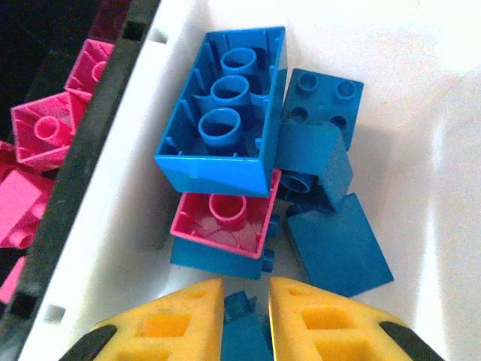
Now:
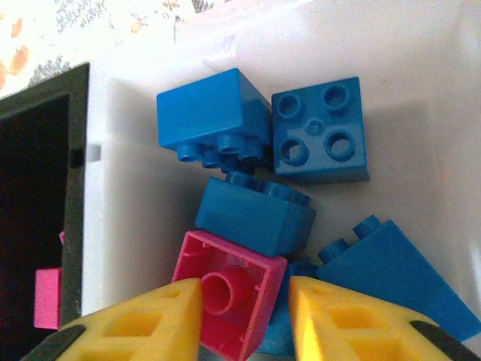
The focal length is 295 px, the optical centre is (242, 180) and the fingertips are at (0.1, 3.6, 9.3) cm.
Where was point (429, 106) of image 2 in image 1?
[397, 138]
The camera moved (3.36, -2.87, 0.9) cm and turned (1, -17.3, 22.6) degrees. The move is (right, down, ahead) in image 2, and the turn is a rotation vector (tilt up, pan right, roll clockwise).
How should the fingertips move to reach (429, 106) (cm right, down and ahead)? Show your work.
In image 1: (397, 138)
Lens distortion: small
Corrected for the turn = (397, 138) rotated by (-1, 17.3, -22.6) degrees = (496, 45)
Parallax in x = 496 - 429 = 67 px
Pixels from centre = 496 - 242 = 254 px
Depth = (focal length * move right - pixels from centre * move ahead) / parallax = (295 * 3.36 - 254 * 0.9) / 67 = (991.2 - 228.6) / 67 = 762.6 / 67 = 11.4 cm
Right of the camera = (x - centre x) * depth / focal length = (429 - 242) * 11.4 / 295 = 7.2 cm
Down from the camera = (y - centre y) * depth / focal length = (106 - 180) * 11.4 / 295 = -2.9 cm
From the fingertips = (right, down, depth) - fingertips = (7.2, -2.9, 11.4) - (0.1, 3.6, 9.3) = (7.1, -6.5, 2.1) cm
If I closed now, would that point be between the fingertips? no
